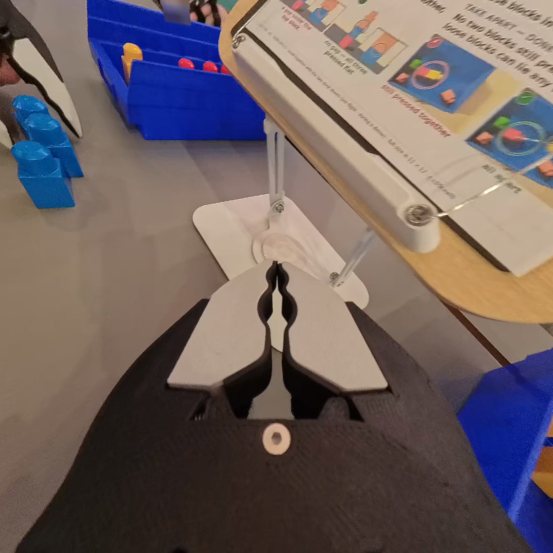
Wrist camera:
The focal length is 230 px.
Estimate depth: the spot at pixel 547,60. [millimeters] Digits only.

120

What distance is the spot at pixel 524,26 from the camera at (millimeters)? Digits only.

126

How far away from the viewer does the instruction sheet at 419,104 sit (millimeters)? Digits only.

141

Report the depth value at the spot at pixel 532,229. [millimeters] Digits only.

113

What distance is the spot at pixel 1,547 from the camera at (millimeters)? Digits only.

128

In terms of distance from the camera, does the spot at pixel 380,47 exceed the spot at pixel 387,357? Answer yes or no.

Yes

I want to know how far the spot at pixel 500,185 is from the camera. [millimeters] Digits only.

120

